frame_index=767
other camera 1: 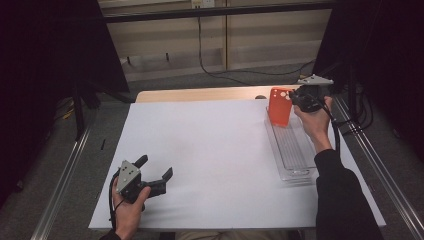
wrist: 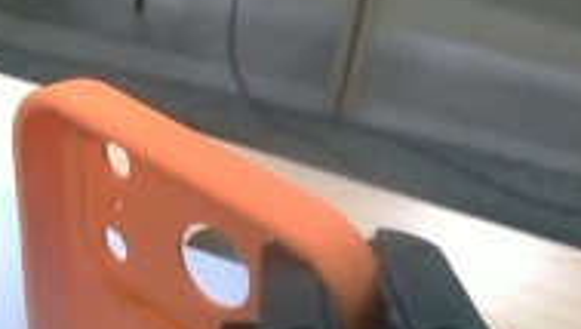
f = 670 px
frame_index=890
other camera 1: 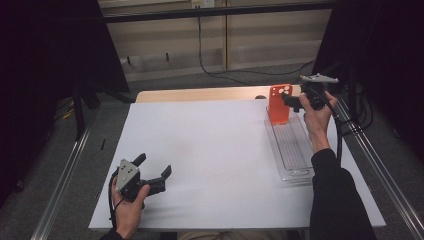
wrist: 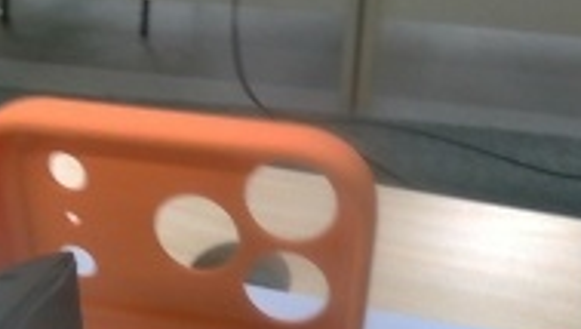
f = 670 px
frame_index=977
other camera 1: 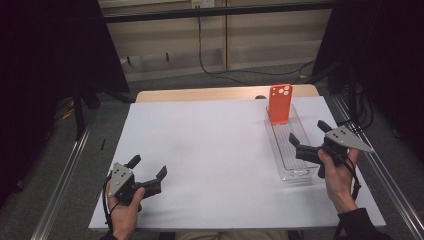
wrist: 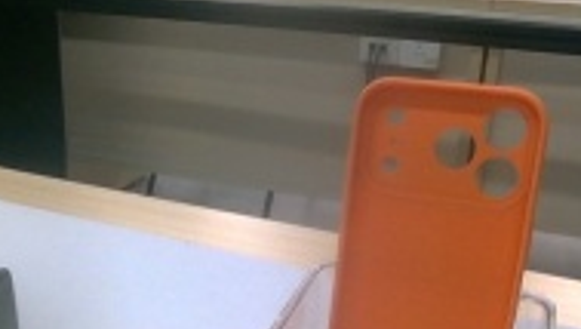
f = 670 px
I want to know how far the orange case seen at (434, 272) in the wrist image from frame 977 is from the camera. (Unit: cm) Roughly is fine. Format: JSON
{"value_cm": 27}
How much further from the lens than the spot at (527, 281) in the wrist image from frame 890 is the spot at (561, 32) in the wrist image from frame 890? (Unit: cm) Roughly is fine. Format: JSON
{"value_cm": 105}
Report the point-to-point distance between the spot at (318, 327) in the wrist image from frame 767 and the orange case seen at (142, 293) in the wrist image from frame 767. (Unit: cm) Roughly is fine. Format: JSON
{"value_cm": 6}
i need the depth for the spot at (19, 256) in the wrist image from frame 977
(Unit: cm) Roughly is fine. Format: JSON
{"value_cm": 44}
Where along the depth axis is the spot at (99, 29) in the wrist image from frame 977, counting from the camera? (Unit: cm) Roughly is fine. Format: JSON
{"value_cm": 172}
